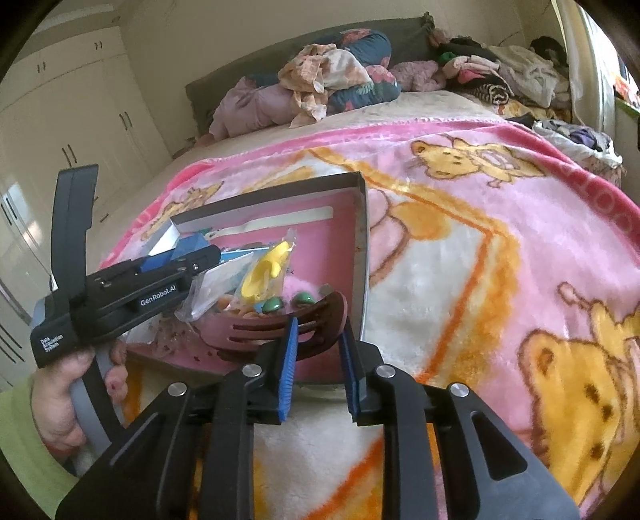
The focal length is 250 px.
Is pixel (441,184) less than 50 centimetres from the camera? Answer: Yes.
